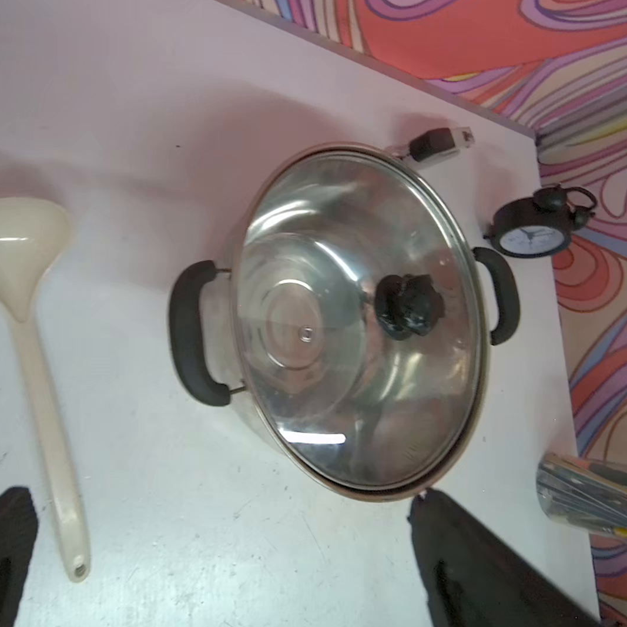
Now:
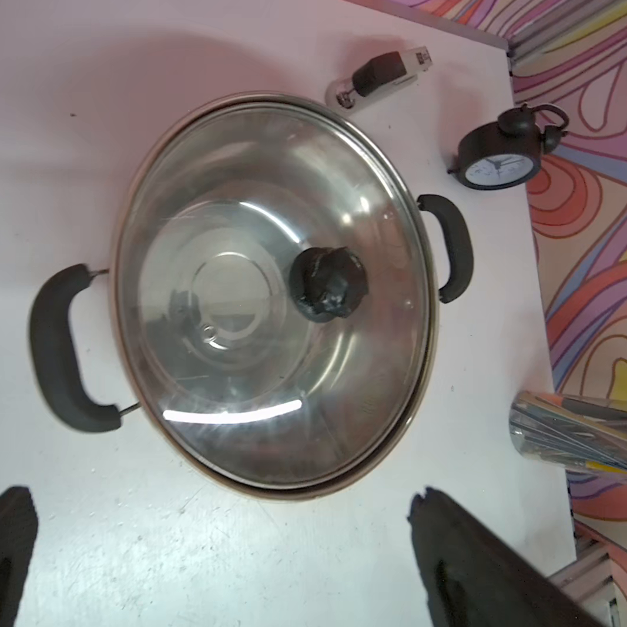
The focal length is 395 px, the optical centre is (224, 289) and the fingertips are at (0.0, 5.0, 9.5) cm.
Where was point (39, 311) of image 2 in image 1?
[178, 292]
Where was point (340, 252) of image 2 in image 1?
[423, 278]
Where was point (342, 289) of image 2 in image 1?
[424, 309]
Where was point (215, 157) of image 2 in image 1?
[302, 194]
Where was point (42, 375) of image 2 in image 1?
[175, 348]
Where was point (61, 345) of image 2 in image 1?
[194, 324]
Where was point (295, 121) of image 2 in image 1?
[374, 171]
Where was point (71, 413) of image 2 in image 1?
[196, 384]
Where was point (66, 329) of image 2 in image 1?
[197, 311]
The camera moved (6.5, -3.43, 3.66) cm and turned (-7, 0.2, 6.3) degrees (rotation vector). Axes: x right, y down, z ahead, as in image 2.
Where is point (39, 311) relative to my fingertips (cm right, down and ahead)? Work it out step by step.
In image 1: (178, 292)
Lens distortion: small
Corrected for the turn = (178, 292) rotated by (7, -0.2, -6.3) degrees = (174, 249)
Shift in x = 174 - 39 = 135 px
Pixels from centre = 174 - 224 = -50 px
Depth = (focal length × move right - pixels from centre × move ahead) / shift = (395 × 6.5 - (-50) × 3.66) / 135 = (2567.5 - (-183)) / 135 = 2750.5 / 135 = 20.4 cm
Right of the camera = (x - centre x) × depth / focal length = (39 - 224) × 20.4 / 395 = -9.6 cm
Down from the camera = (y - centre y) × depth / focal length = (311 - 289) × 20.4 / 395 = 1.1 cm
Offset = (right, down, depth) - fingertips = (-9.6, 1.1, 20.4) - (0.0, 5.0, 9.5) = (-9.6, -3.9, 10.9) cm
Is that point where the fingertips would close? no
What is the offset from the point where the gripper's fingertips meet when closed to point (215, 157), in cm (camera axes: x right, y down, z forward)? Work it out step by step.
In image 1: (302, 194)
Lens distortion: small
Corrected for the turn = (302, 194) rotated by (7, -0.2, -6.3) degrees = (290, 133)
Shift in x = 290 - 215 = 75 px
Pixels from centre = 290 - 224 = 66 px
Depth = (focal length × move right - pixels from centre × move ahead) / shift = (395 × 6.5 - 66 × 3.66) / 75 = (2567.5 - 241.56) / 75 = 2325.94 / 75 = 31.0 cm
Right of the camera ≈ -0.8 cm
Down from the camera ≈ -9.8 cm
Offset = (right, down, depth) - fingertips = (-0.8, -9.8, 31.0) - (0.0, 5.0, 9.5) = (-0.8, -14.8, 21.5) cm
Is that point where the fingertips would close? no
